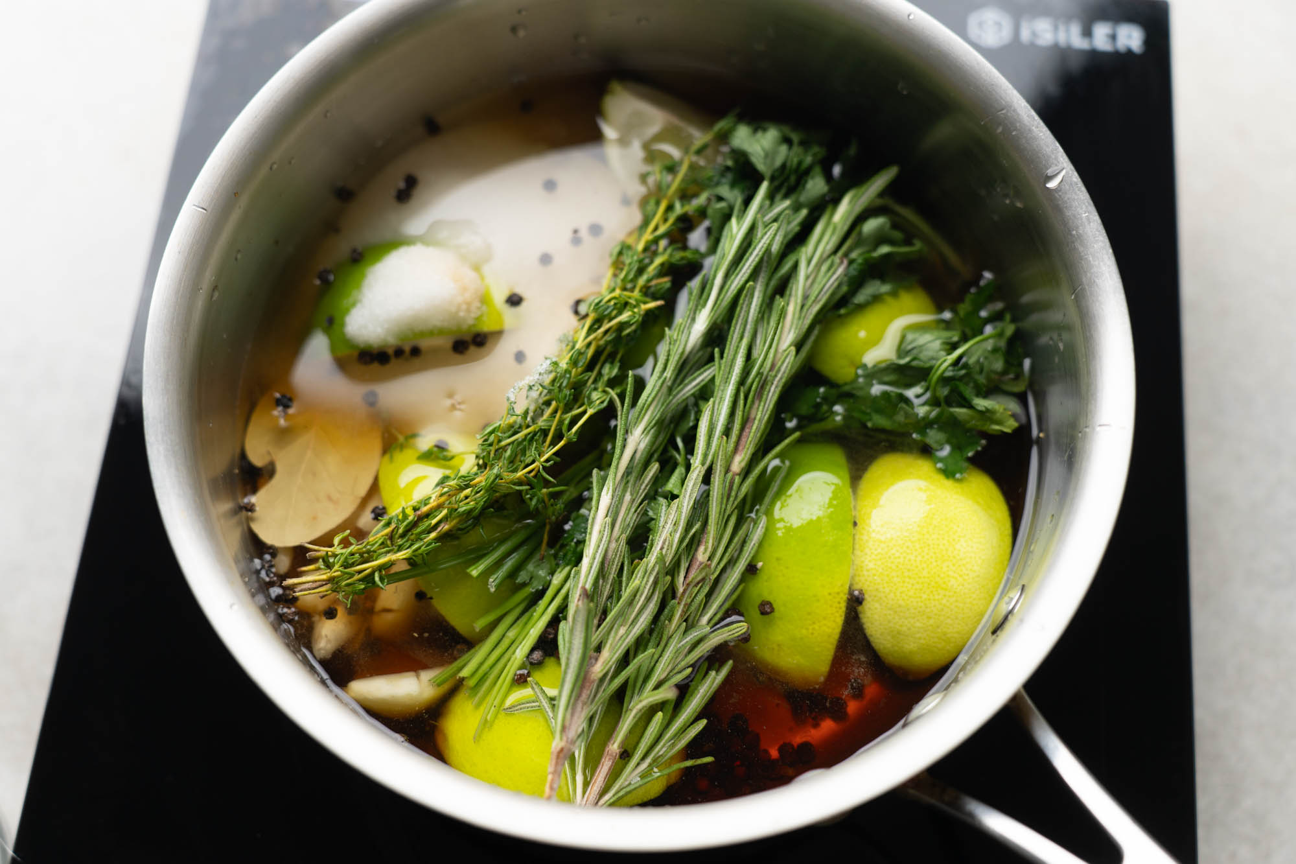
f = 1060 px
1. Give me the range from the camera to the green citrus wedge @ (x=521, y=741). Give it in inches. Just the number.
9.6
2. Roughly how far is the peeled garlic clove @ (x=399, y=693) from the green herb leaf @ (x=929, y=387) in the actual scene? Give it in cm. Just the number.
15.2
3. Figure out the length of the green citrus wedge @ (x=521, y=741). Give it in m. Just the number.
0.056
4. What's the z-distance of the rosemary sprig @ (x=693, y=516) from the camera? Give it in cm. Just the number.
24.4
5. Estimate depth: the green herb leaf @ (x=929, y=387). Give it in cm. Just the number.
26.7
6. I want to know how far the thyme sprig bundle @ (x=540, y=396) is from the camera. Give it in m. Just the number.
0.250
